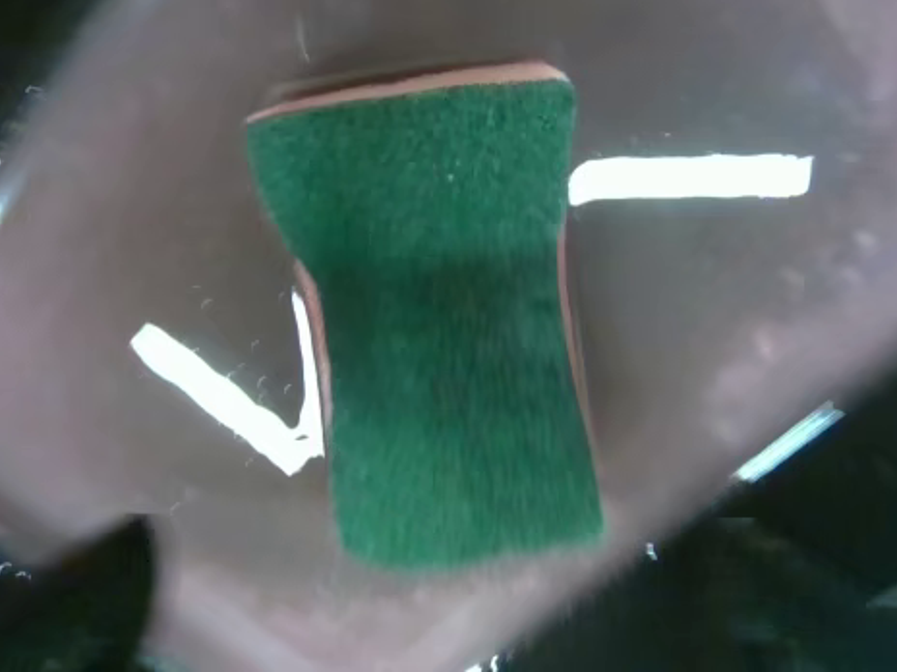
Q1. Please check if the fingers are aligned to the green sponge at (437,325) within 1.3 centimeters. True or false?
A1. false

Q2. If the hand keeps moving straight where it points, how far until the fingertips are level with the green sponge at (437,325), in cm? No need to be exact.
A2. 3 centimeters

